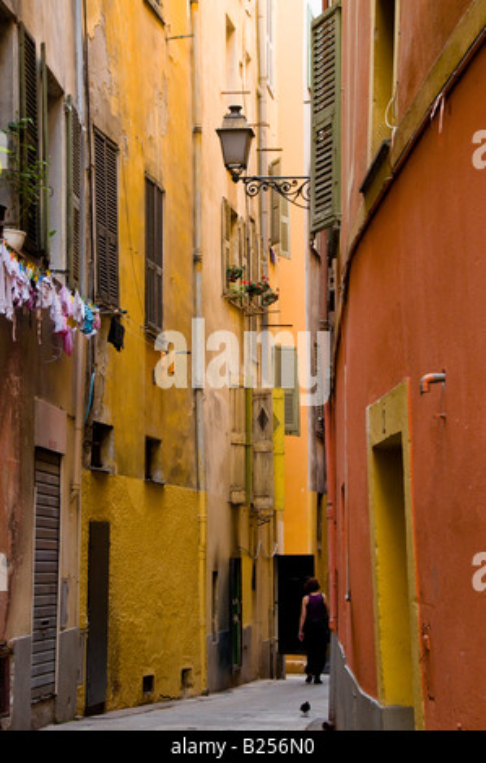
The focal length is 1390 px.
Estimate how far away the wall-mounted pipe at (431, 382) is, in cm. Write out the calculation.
Edge pixels: (419, 387), (445, 374)
Physical span ~ 11.4 cm
Span in pixels = sqrt((445 - 419)**2 + (387 - 374)**2) = 29 px
Depth = focal length * physical span / span in pixels = 1390 * 11.4 / 29 = 546.4 cm
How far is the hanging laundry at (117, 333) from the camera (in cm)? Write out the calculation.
Edge pixels: (118, 314), (116, 350)
Physical span ~ 36.5 cm
Span in pixels = sqrt((118 - 116)**2 + (350 - 314)**2) = 36 px
Depth = focal length * physical span / span in pixels = 1390 * 36.5 / 36 = 1409.3 cm
